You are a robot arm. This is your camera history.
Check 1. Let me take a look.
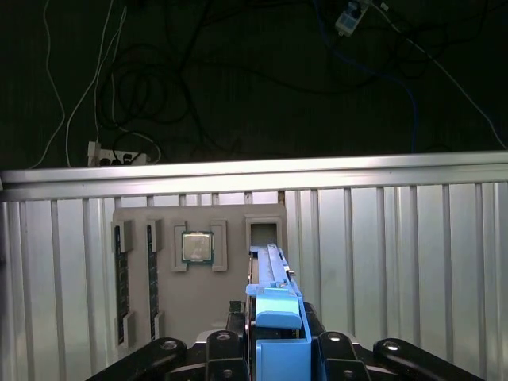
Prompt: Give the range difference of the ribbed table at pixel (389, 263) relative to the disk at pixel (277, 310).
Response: about 0.260 m

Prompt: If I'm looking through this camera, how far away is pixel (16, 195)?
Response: about 0.384 m

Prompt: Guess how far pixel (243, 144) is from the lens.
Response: about 1.226 m

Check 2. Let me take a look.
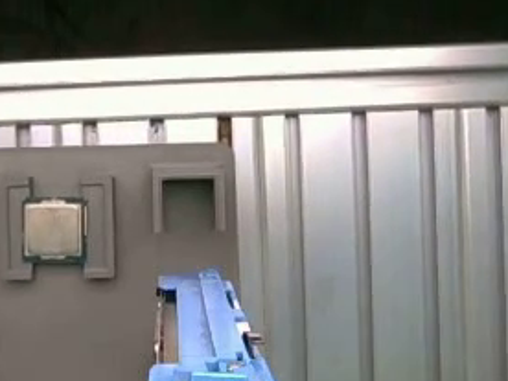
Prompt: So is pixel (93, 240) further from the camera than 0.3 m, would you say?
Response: yes

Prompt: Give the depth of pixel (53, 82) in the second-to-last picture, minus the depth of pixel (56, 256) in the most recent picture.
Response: 0.827 m

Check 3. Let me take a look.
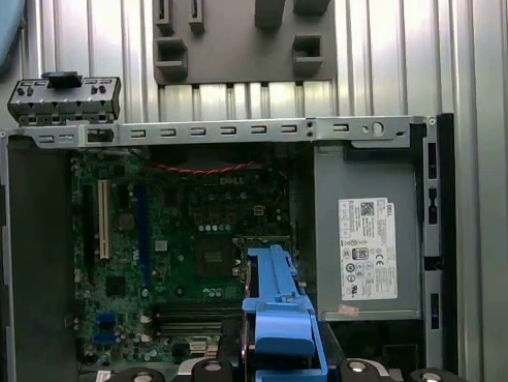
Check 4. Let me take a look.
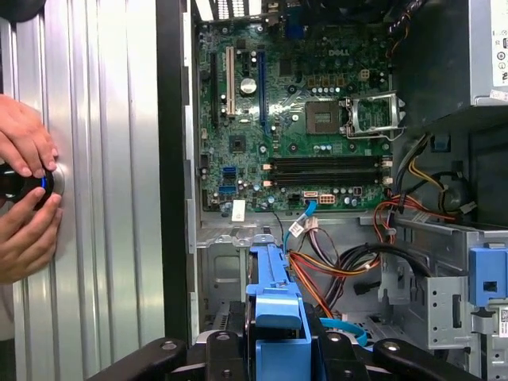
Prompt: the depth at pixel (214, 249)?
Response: about 0.420 m

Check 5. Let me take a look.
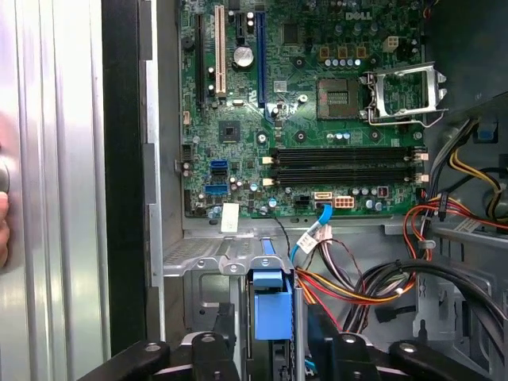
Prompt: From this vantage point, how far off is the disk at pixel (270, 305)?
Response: about 0.177 m

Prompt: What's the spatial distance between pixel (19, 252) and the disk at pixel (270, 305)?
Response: about 0.307 m

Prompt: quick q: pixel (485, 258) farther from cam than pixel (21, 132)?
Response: no

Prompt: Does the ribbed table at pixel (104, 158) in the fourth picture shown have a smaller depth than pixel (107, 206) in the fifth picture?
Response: no

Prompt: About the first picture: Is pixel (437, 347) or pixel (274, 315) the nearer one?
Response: pixel (274, 315)

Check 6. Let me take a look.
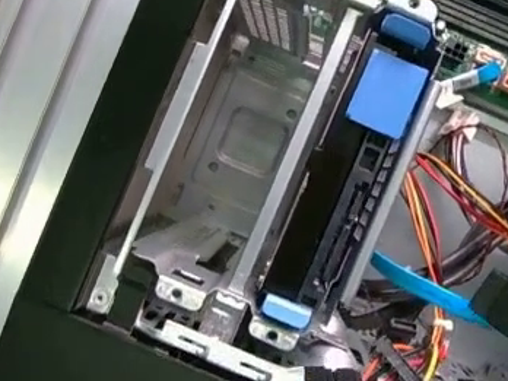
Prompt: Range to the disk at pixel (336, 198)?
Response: about 0.202 m

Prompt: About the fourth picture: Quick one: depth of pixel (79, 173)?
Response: about 0.426 m

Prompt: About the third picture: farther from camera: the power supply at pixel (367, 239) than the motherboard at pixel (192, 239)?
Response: no

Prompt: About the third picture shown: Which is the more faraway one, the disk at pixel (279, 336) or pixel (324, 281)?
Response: pixel (324, 281)

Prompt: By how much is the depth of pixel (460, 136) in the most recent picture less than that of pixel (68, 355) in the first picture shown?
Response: 0.064 m

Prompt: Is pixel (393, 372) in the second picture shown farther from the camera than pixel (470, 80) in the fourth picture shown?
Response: yes

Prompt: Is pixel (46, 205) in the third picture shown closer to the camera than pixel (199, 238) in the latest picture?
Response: no

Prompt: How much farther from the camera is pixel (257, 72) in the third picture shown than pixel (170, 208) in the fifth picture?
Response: 0.179 m

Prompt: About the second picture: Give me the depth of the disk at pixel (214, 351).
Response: about 0.170 m

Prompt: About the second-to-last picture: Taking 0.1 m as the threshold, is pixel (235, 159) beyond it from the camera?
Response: yes

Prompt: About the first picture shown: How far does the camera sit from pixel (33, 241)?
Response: about 0.384 m

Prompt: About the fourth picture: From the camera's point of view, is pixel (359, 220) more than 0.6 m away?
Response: no

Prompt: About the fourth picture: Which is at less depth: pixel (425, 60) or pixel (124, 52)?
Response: pixel (425, 60)

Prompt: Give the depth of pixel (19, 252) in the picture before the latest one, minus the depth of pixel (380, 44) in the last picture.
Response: 0.138 m

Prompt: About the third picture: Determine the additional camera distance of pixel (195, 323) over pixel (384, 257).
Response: about 0.143 m

